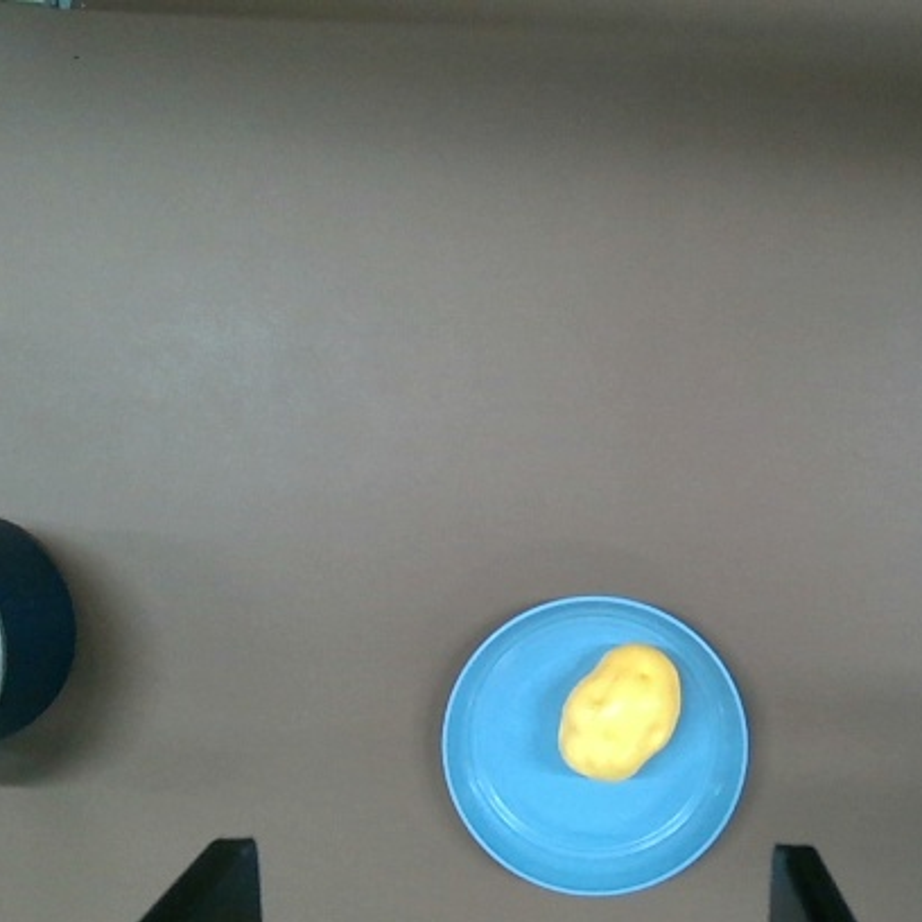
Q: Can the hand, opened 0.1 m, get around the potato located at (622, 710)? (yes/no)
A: yes
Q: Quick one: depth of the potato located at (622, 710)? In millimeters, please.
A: Its depth is about 541 mm.
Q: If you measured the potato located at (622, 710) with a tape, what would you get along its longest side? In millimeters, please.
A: It's 93 mm long.
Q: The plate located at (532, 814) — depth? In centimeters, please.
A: 59 cm, roughly.
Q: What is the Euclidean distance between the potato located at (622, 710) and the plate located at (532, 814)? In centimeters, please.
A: Just about 11 cm.
